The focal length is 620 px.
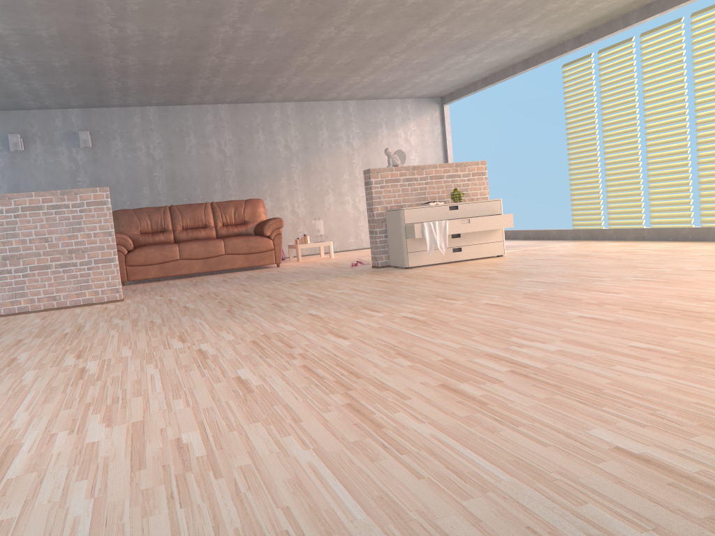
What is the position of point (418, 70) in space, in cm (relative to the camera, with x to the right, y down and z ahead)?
(84, -271, 850)

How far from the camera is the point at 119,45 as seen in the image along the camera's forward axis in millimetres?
6116

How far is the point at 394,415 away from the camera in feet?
5.88

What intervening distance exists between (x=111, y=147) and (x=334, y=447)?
849 cm

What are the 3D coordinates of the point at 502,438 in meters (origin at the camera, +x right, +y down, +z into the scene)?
(0.36, 0.42, 1.54)

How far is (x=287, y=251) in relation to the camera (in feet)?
32.7

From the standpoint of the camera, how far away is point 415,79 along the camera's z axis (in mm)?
9076

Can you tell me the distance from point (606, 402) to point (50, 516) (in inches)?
56.2

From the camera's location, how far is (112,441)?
5.92ft

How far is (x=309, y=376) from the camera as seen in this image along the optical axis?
233 cm

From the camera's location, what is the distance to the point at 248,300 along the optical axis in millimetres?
4879

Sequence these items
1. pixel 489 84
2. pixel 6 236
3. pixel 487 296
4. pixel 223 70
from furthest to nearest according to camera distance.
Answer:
pixel 489 84 → pixel 223 70 → pixel 6 236 → pixel 487 296

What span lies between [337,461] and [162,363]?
156cm

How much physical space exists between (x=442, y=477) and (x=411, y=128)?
971 centimetres

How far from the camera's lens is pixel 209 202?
28.4ft

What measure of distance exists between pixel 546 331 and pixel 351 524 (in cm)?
175

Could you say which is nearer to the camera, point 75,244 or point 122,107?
point 75,244

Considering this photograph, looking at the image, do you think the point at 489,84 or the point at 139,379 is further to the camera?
the point at 489,84

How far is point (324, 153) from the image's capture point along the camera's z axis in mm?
10095

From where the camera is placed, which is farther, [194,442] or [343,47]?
[343,47]

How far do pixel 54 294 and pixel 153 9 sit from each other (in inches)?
104

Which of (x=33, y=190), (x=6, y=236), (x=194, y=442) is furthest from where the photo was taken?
(x=33, y=190)

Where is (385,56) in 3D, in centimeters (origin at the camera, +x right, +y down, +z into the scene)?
(35, -258, 756)
